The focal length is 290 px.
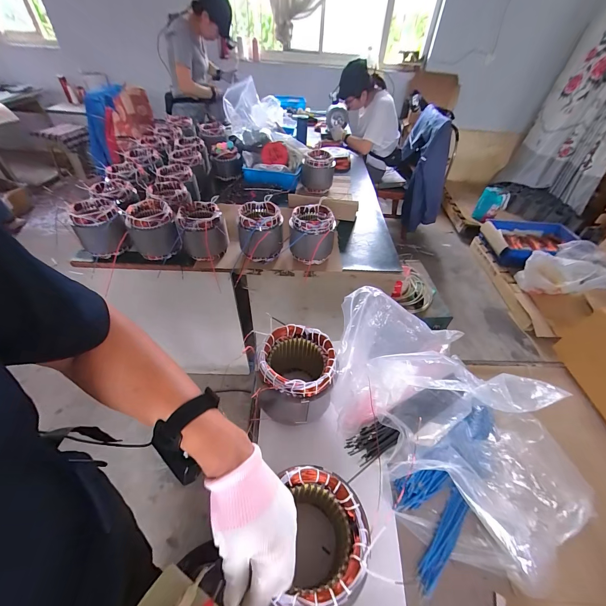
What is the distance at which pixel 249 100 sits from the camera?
5.583ft

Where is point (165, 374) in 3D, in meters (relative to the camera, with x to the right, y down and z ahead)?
(-0.163, 0.085, 0.340)

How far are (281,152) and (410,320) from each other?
1299 millimetres

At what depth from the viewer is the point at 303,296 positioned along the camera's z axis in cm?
122.5

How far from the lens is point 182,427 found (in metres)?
0.309

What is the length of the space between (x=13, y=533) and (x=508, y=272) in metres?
2.856

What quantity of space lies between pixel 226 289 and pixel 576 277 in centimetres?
229.3

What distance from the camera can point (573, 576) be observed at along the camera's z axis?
0.454m

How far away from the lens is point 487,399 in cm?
45.2

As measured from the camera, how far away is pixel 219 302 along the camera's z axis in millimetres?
1099

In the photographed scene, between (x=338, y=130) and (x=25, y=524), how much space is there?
96.97 inches

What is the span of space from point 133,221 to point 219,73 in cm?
187.2

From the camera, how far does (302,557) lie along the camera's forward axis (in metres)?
0.461

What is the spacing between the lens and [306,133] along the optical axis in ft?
7.182

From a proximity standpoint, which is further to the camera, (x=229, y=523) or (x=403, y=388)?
(x=403, y=388)

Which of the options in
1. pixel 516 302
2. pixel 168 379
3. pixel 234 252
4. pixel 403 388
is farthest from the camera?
pixel 516 302

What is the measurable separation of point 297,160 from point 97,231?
0.987m

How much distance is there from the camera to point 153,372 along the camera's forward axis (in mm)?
335

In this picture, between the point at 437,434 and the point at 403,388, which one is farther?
the point at 403,388

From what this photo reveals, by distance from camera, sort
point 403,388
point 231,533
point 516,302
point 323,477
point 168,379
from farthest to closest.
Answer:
point 516,302, point 403,388, point 323,477, point 168,379, point 231,533

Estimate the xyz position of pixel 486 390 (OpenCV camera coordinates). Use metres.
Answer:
(0.293, 0.140, 0.458)

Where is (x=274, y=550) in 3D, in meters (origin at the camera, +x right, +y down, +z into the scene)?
(-0.026, 0.228, 0.263)

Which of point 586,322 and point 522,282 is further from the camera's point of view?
point 522,282
